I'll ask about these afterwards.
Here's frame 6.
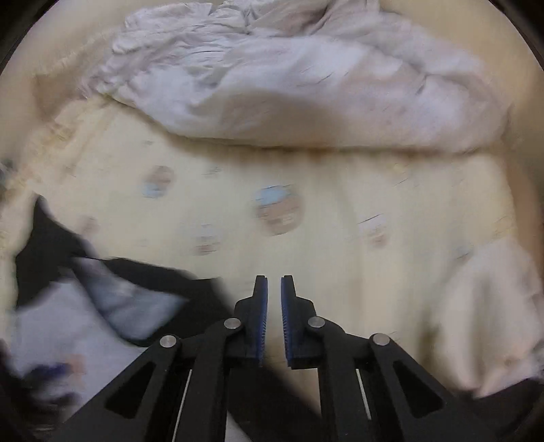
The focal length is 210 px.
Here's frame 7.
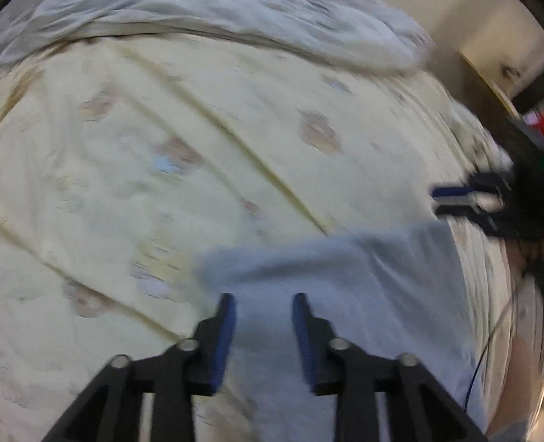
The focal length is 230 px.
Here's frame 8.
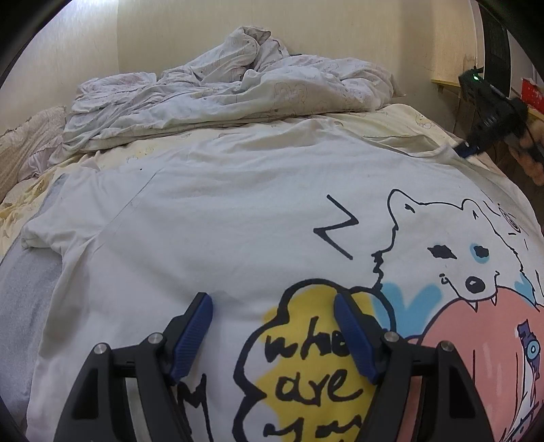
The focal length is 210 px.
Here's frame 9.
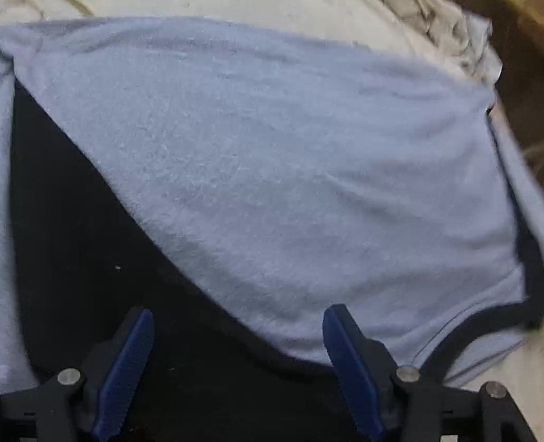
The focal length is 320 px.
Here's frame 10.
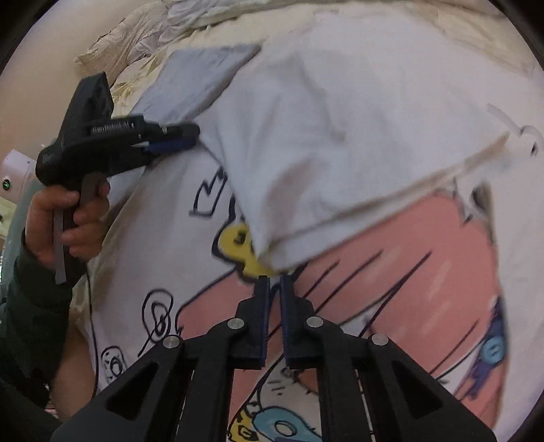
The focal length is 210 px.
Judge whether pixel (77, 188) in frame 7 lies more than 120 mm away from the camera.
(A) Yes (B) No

A

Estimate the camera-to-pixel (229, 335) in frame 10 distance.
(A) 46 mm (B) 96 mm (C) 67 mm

C

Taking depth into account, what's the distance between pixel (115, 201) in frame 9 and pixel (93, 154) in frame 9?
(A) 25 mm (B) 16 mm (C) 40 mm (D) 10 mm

C

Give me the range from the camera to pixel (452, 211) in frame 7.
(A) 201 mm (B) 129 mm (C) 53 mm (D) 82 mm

A

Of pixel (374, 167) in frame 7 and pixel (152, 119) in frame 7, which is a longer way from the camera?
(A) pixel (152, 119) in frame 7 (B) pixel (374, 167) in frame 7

B

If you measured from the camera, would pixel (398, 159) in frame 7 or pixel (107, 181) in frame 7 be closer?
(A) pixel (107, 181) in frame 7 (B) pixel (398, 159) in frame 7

A

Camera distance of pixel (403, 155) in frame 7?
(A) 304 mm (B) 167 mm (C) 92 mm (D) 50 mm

A

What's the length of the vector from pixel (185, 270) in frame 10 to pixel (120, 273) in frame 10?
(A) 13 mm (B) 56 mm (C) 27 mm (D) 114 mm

D

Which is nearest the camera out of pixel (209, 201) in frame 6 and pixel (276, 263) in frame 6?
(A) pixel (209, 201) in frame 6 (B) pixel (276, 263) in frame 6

B

